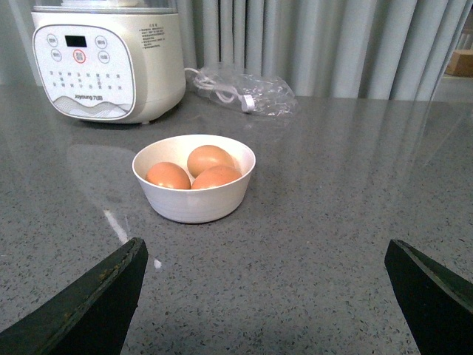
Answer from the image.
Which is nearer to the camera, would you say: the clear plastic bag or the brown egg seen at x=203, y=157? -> the brown egg
